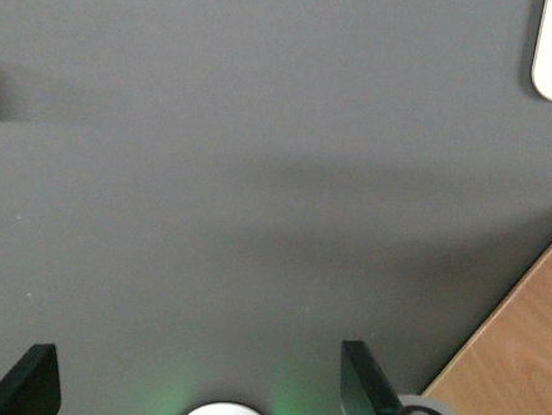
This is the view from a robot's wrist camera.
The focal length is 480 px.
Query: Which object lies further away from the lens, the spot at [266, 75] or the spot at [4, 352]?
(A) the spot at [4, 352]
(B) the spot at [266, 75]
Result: A
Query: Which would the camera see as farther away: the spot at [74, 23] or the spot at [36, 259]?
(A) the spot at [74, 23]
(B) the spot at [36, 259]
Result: B
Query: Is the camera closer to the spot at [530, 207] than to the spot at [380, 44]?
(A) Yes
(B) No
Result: B
